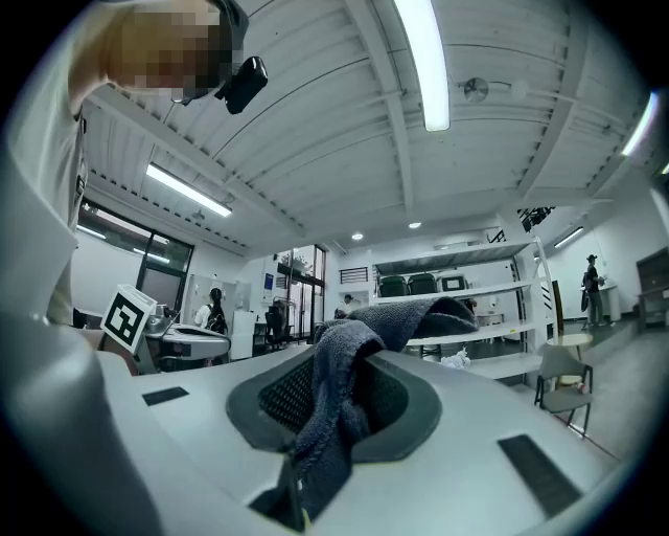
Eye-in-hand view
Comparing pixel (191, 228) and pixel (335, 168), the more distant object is pixel (191, 228).
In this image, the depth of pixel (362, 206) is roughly 240 cm.
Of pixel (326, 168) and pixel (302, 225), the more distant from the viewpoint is pixel (302, 225).
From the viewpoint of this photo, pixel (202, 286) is 246 cm away.
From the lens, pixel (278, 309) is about 366 cm away.
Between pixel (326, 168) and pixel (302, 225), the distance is 139 cm.
